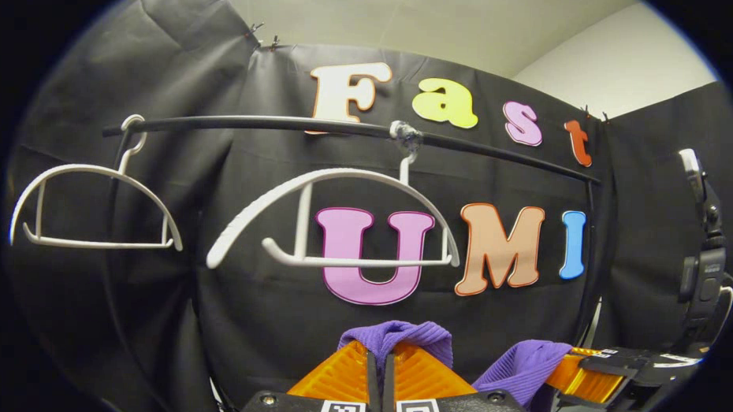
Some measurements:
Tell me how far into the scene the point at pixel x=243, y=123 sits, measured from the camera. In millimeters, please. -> 239 mm.
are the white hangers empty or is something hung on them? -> Both white hangers are empty.
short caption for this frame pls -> Orange grippers holding purple cloth near hangers
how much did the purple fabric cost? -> Can't tell from the photo.
